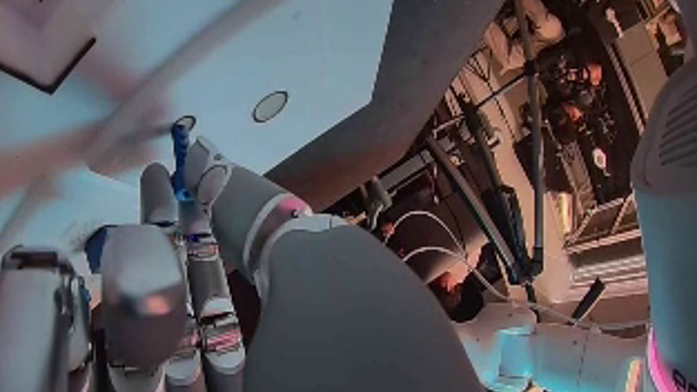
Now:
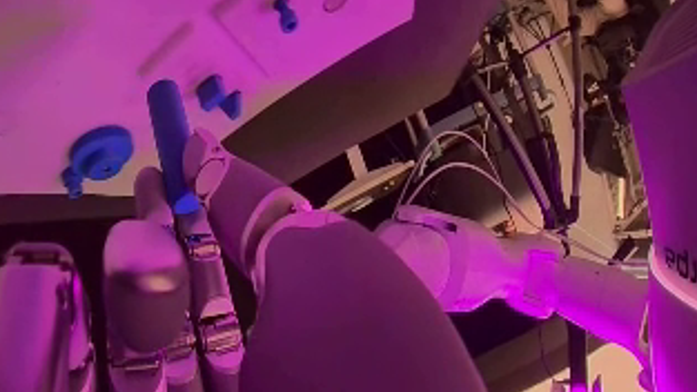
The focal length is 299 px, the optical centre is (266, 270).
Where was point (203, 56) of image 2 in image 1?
[84, 213]
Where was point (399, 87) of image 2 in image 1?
[353, 166]
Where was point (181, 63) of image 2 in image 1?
[54, 227]
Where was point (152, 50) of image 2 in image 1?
[5, 225]
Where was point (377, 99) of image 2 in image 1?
[327, 183]
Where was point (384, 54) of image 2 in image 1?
[335, 143]
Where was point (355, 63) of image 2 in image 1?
[300, 160]
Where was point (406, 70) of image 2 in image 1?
[360, 150]
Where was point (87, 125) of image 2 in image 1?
out of view
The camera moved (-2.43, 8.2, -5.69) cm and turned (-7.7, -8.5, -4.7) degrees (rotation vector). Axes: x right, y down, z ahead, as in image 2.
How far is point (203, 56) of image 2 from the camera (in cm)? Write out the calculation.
In image 1: (84, 213)
Lens distortion: too large to triangulate
Estimated depth ≈ 20.8 cm
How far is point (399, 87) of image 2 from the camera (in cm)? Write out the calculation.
In image 1: (353, 166)
Lens distortion: too large to triangulate
Estimated depth ≈ 44.1 cm
